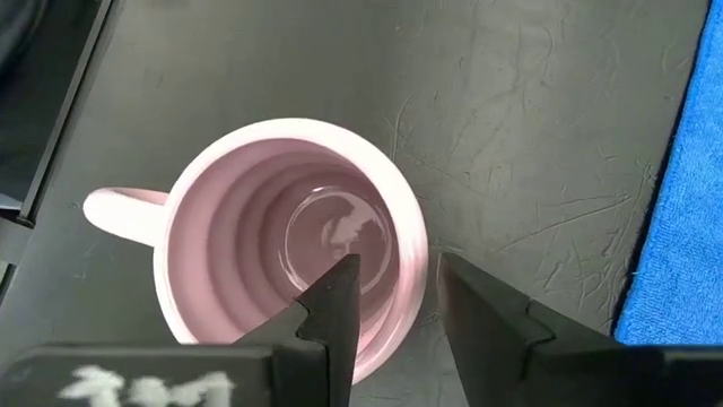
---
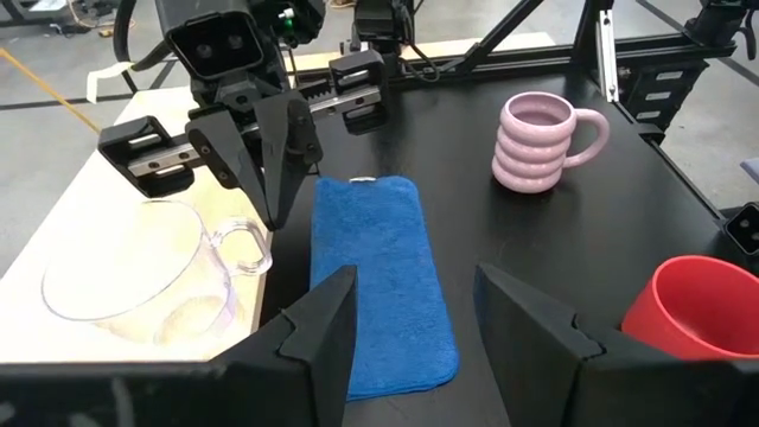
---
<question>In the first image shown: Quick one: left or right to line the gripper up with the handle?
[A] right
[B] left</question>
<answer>B</answer>
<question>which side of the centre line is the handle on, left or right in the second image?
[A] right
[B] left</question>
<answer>A</answer>
